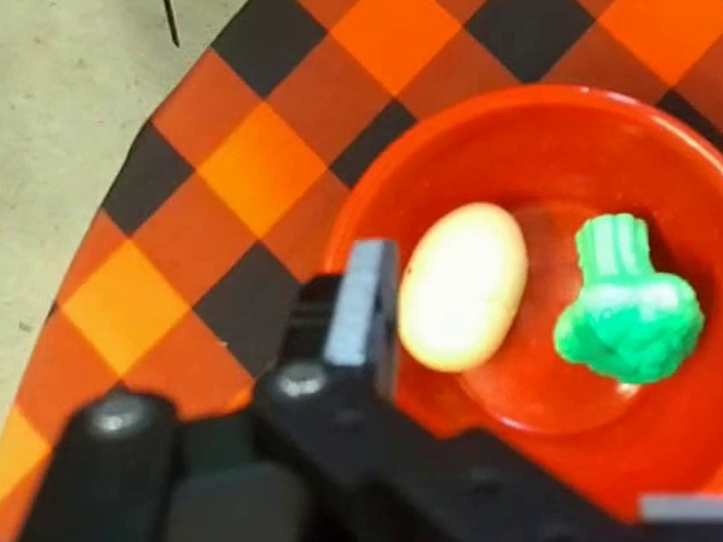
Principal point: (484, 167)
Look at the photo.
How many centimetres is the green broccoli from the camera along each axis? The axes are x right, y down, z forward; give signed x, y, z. 4.9, 5.2, 33.4
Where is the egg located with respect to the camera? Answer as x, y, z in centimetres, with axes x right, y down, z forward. -0.6, 4.3, 37.2
